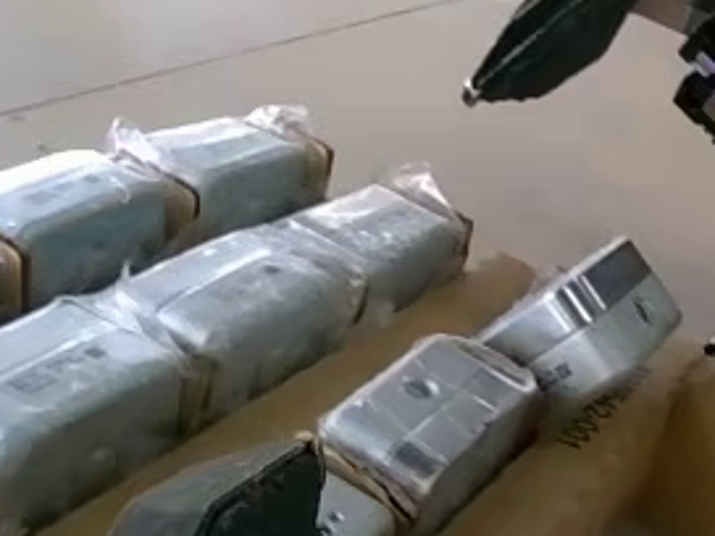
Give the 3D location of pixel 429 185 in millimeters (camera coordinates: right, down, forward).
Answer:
(18, -20, 260)

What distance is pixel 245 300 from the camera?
0.198 meters

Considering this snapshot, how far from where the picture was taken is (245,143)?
0.267 meters

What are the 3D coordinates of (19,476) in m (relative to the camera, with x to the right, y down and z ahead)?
(-0.047, 0.030, 0.152)

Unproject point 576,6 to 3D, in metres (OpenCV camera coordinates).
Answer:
(0.052, -0.061, 0.248)

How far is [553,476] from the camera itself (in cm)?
19.2

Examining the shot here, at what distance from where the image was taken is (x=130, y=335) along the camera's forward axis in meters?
0.182

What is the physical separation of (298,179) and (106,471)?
0.123m

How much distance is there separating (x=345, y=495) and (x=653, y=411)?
89 millimetres

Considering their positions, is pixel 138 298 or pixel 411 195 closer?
pixel 138 298

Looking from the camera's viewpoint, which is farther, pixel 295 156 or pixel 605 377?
pixel 295 156

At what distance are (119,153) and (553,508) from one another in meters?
0.125

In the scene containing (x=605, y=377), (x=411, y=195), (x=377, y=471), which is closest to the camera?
(x=377, y=471)

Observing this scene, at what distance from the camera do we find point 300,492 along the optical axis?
0.323 feet

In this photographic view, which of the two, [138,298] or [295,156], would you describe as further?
[295,156]

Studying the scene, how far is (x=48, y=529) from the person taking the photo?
160 millimetres

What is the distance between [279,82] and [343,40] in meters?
0.075

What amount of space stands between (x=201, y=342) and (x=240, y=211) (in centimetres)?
7.7

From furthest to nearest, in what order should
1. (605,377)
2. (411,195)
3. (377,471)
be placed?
(411,195) → (605,377) → (377,471)

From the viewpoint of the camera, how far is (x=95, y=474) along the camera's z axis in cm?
16.7

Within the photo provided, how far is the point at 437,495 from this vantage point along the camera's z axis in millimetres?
169

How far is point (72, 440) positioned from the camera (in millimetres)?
160
